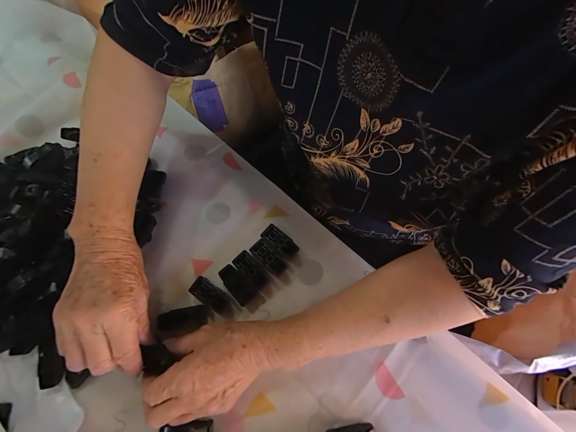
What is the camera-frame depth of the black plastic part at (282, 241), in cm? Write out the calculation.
Edge pixels: (265, 229), (296, 254)
Real size across the view ≈ 5.2 cm
Apparent size = √((296 - 265)² + (254 - 229)²) = 40 px
Focal length ≈ 250 px
Distance from the camera = focal length · real size / apparent size = 250 · 5.2 / 40 = 32.5 cm
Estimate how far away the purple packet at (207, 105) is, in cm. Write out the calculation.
Edge pixels: (199, 79), (217, 132)
Real size across the view ≈ 9.9 cm
Apparent size = √((217 - 199)² + (132 - 79)²) = 56 px
Distance from the camera = focal length · real size / apparent size = 250 · 9.9 / 56 = 44.2 cm
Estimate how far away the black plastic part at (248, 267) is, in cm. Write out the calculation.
Edge pixels: (237, 255), (268, 283)
Real size across the view ≈ 5.2 cm
Apparent size = √((268 - 237)² + (283 - 255)²) = 42 px
Distance from the camera = focal length · real size / apparent size = 250 · 5.2 / 42 = 31.0 cm
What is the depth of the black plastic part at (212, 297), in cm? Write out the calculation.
Edge pixels: (193, 282), (231, 311)
Real size across the view ≈ 5.7 cm
Apparent size = √((231 - 193)² + (311 - 282)²) = 48 px
Distance from the camera = focal length · real size / apparent size = 250 · 5.7 / 48 = 29.7 cm
